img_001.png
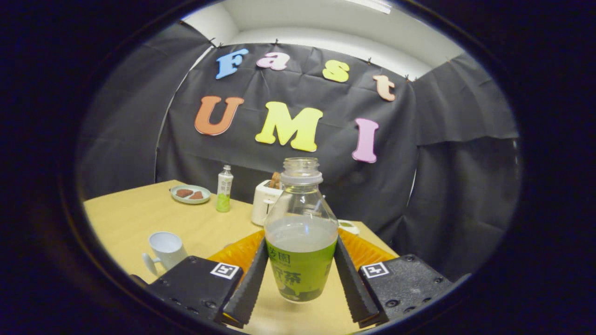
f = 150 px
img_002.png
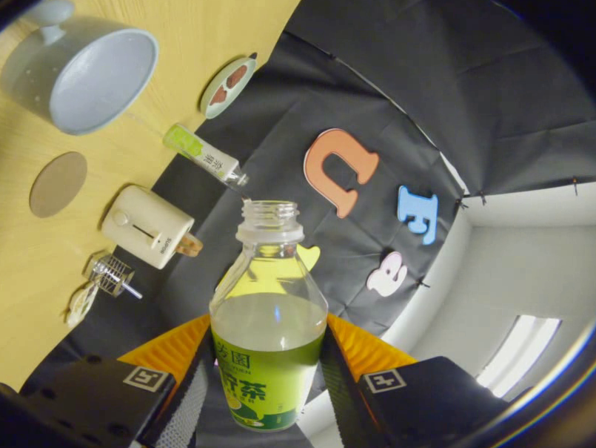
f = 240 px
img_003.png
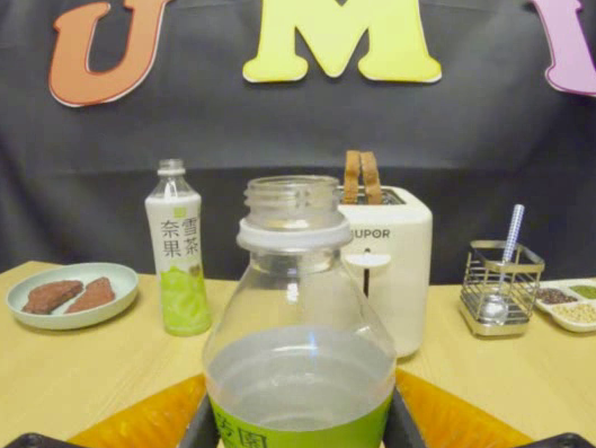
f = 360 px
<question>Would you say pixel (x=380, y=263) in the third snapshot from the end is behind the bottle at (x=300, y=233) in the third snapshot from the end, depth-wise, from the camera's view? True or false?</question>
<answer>False</answer>
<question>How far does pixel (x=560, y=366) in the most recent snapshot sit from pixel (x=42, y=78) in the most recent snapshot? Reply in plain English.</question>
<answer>Straight line: 105.2 cm.</answer>
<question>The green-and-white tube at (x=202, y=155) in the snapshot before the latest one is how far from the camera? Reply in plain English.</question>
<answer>44.6 cm.</answer>
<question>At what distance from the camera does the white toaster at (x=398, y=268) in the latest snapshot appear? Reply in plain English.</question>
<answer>Estimated at 31.6 cm.</answer>
